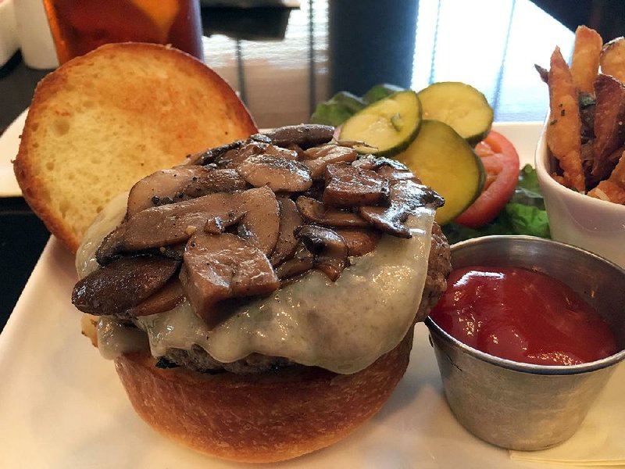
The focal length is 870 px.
Tell me how long the sauteed mushroom slice at (196, 220) is, end to end. I need it in inches. Answer in JSON.
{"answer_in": 2.1}
Tell me the width of the hamburger in the real world. I need it in inches. Answer in JSON.
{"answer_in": 4.2}
Of the hamburger and the cucumber slice at (445, 167), which has the smaller depth? Answer in JSON.
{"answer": "hamburger"}
Give your best guess for how wide the parmesan fry at (564, 122) is. I need it in inches. Answer in JSON.
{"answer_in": 0.5}
